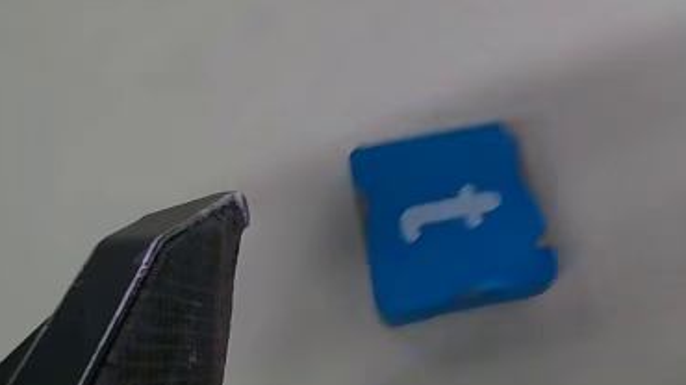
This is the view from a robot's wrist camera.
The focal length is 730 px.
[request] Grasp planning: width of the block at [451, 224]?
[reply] about 3.0 centimeters
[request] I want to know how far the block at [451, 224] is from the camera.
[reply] about 12.2 centimeters
